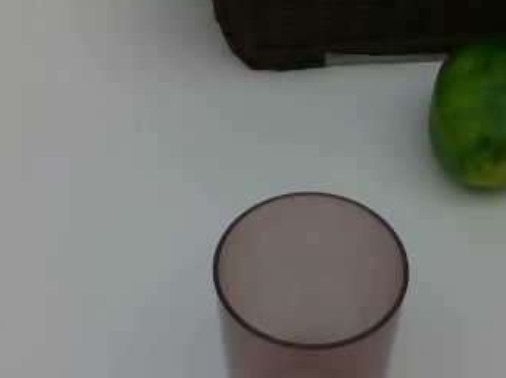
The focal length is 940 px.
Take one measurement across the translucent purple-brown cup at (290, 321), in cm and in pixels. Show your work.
Actual size ~ 6.2 cm
Edges: (221, 321), (396, 321)
Size in pixels = 396 - 221 = 175 px
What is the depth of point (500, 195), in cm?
48.9
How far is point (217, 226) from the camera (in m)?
0.479
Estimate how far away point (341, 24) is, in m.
0.522
